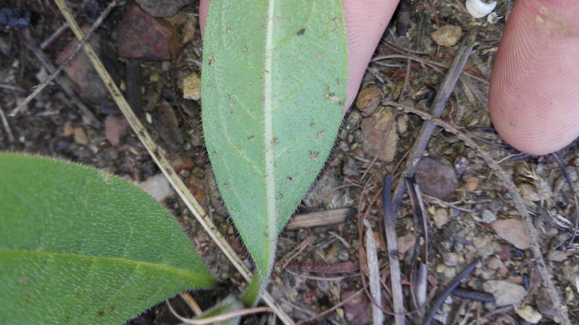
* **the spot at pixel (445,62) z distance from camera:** 9.2 centimeters
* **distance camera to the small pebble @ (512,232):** 9.0 centimeters
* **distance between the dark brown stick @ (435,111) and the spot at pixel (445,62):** 1.0 centimeters
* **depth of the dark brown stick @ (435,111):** 9.2 centimeters
